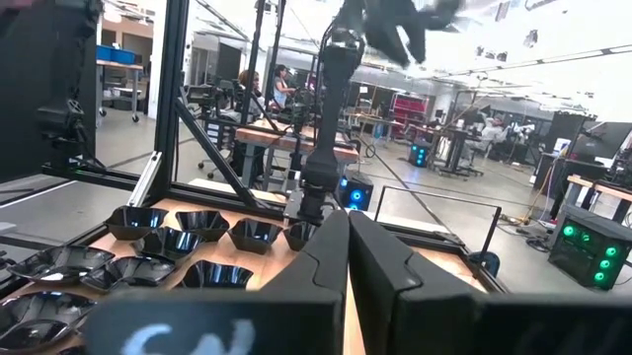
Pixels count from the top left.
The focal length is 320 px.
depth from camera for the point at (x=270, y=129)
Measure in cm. ~182.8 cm
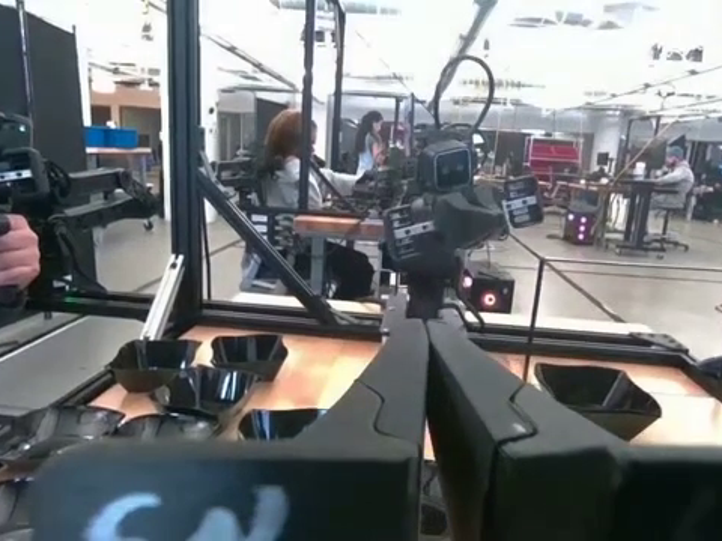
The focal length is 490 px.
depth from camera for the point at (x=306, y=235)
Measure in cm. ~174.1 cm
